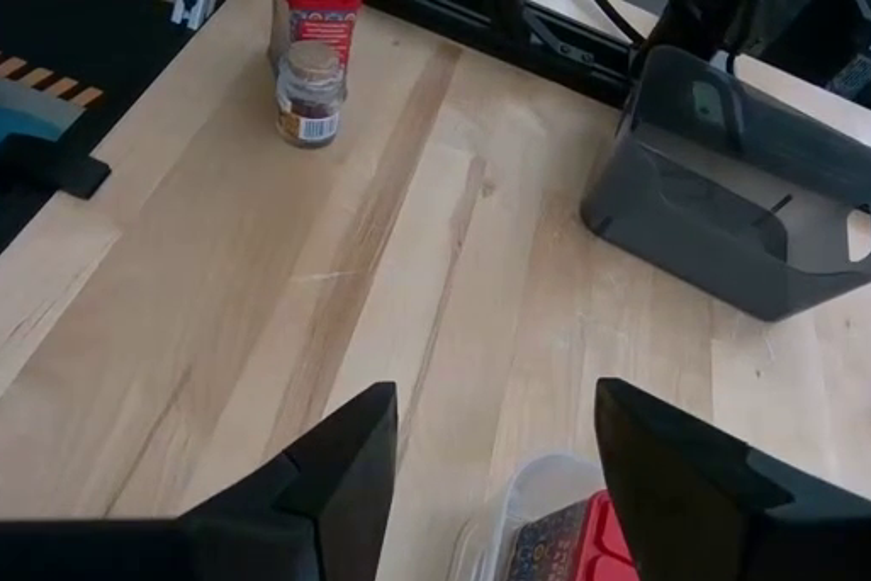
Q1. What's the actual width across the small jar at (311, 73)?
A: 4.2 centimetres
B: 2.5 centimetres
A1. A

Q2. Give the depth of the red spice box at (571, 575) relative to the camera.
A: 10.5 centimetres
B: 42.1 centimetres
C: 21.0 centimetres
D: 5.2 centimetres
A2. C

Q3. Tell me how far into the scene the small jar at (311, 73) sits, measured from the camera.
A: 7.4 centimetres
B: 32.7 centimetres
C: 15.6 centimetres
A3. B

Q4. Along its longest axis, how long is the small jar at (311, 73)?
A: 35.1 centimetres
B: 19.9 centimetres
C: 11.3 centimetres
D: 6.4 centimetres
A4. D

